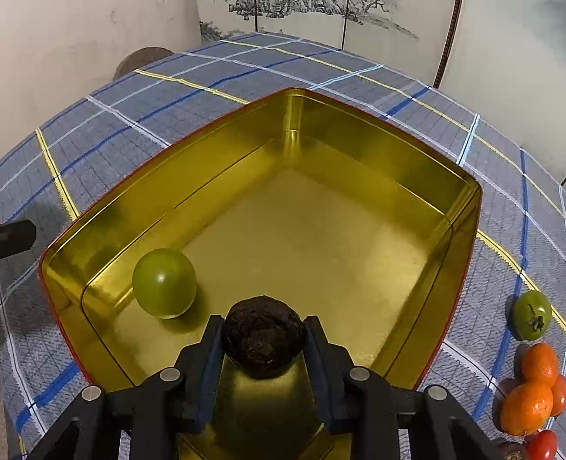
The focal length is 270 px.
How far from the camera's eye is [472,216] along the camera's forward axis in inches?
5.66

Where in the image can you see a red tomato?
(542, 449)

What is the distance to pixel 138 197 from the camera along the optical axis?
0.148 m

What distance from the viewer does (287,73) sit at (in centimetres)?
35.7

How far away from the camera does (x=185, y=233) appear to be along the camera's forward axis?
6.76 inches

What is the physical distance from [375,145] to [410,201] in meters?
0.053

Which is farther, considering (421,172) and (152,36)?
(152,36)

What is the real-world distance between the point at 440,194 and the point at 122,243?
9.33 inches

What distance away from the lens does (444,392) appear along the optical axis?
0.061 m

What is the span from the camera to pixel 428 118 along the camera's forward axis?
1.006 ft

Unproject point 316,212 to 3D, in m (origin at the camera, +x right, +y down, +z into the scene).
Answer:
(0.024, -0.012, 0.188)

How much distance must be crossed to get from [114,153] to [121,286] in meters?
0.162

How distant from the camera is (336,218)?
0.610ft

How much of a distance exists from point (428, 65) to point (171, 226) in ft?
2.815

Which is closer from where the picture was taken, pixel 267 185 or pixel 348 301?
pixel 348 301

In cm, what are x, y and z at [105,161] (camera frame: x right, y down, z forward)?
(-17.8, -7.4, 22.3)

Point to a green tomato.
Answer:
[531,314]

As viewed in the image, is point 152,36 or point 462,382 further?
point 152,36

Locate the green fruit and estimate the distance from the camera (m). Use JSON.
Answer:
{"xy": [164, 284], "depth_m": 0.117}

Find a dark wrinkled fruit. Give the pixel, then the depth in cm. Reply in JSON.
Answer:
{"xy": [263, 336], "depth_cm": 9.7}

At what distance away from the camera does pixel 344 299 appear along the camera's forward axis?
0.494ft
